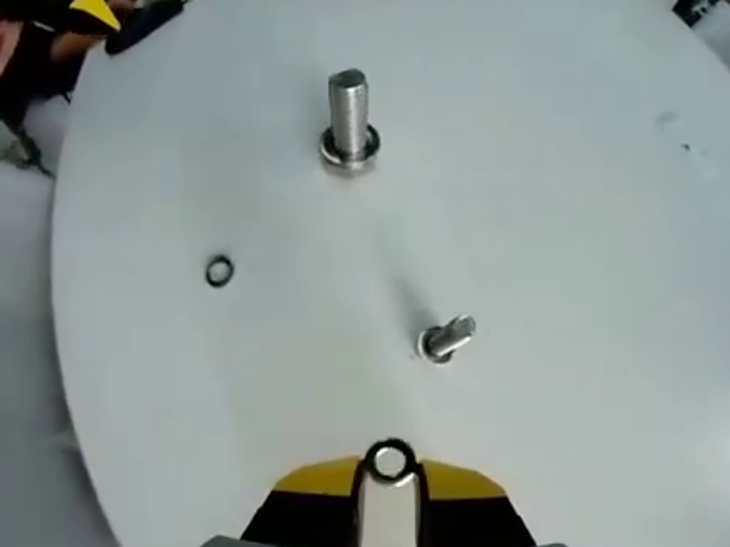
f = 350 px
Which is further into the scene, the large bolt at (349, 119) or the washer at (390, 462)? The large bolt.
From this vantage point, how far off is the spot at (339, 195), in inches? ~8.2 in.
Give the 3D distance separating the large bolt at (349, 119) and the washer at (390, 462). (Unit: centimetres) ~15.9 cm.
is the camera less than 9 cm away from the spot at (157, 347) No.
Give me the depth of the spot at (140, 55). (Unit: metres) ~0.282 m.
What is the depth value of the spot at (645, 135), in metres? ~0.238 m.
